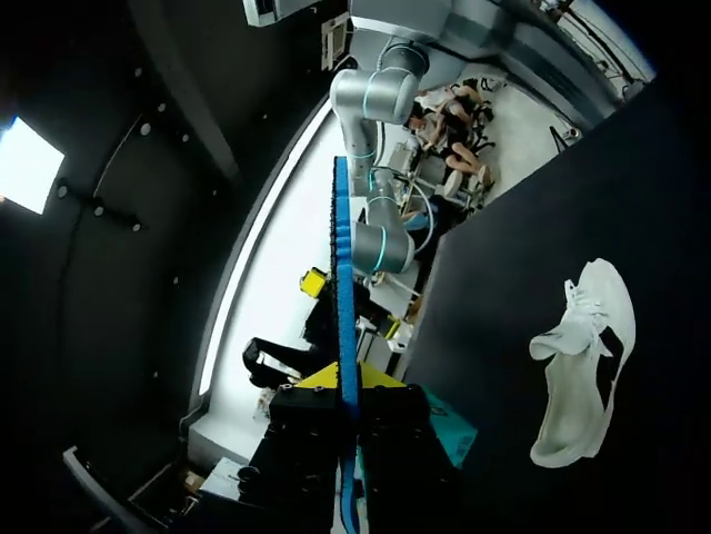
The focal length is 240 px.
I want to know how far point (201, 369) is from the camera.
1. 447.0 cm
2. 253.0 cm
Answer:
2.
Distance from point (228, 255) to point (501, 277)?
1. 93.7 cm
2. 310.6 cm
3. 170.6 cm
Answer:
2.
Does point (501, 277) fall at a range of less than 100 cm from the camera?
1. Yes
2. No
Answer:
1.
